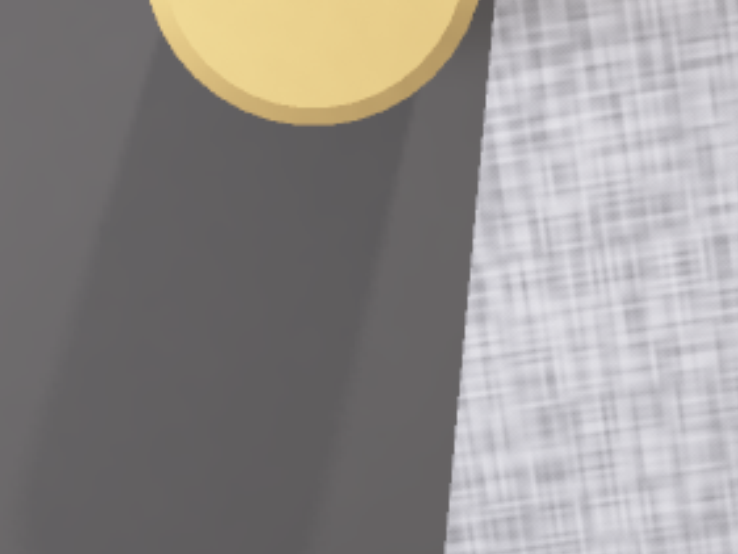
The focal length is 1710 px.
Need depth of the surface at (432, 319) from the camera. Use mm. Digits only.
466
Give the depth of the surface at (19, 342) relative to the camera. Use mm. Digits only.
467
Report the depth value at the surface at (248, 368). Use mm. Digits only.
469
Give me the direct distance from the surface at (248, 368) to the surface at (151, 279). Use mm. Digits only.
36
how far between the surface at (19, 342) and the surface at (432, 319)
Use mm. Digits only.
113
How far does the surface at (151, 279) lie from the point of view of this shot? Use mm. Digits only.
463
